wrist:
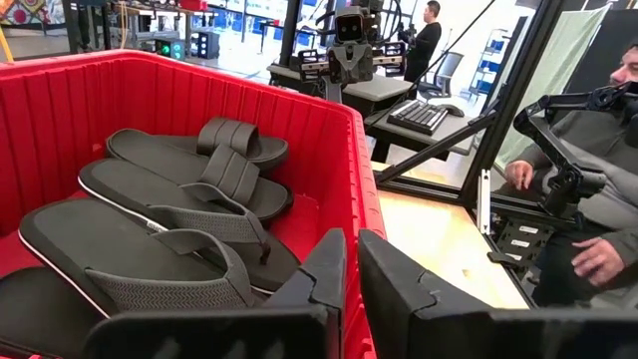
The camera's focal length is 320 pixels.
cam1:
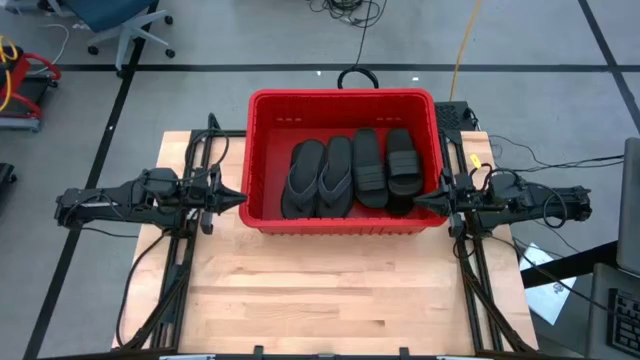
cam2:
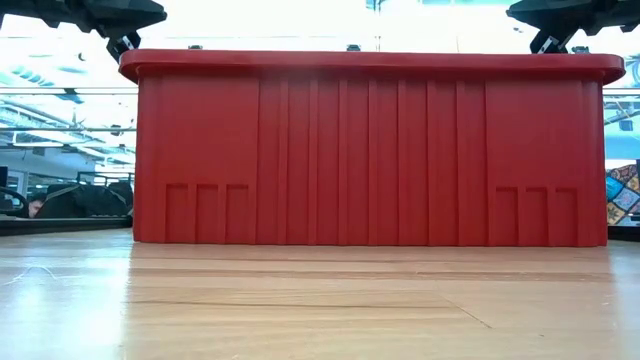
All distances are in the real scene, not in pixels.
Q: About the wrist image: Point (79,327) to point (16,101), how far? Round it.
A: About 27cm.
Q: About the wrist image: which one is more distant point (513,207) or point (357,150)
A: Point (513,207).
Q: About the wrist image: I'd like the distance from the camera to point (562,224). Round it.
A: About 81cm.
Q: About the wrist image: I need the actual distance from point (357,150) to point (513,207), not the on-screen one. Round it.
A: About 61cm.
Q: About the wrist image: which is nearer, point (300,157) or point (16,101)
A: Point (16,101).
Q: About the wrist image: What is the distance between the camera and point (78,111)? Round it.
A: About 46cm.
